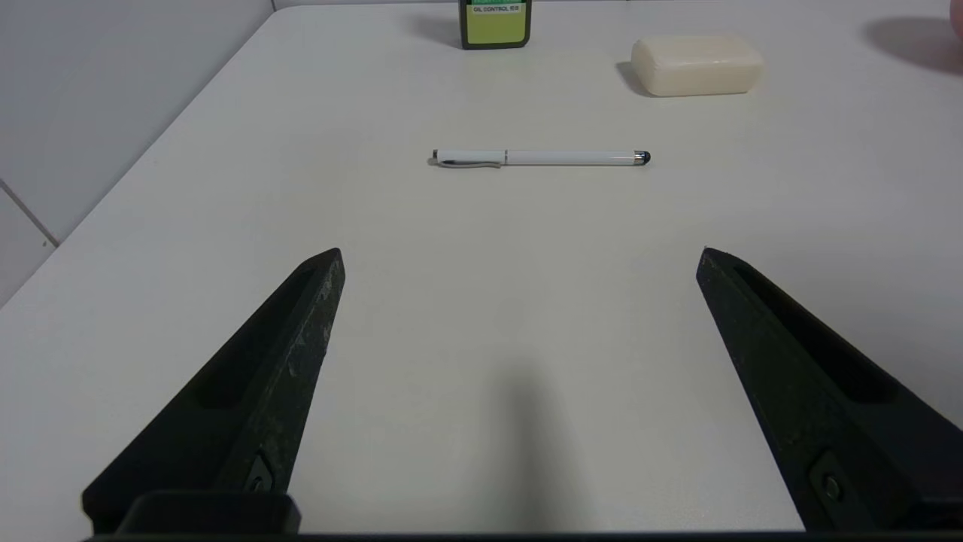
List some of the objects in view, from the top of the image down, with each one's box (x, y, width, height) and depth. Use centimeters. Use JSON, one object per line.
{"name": "white soap bar", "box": [631, 35, 133, 61], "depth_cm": 36.1}
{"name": "white pen", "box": [433, 149, 218, 19], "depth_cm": 31.5}

